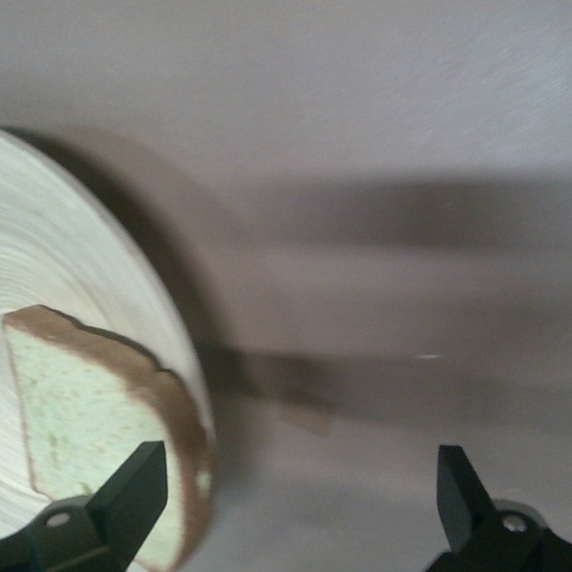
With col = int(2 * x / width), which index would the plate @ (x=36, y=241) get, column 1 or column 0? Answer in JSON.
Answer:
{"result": "column 0"}
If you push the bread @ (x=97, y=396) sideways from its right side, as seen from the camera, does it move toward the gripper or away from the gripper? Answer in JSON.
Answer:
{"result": "away from the gripper"}
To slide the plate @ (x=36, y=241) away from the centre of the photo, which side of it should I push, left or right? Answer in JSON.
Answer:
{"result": "right"}
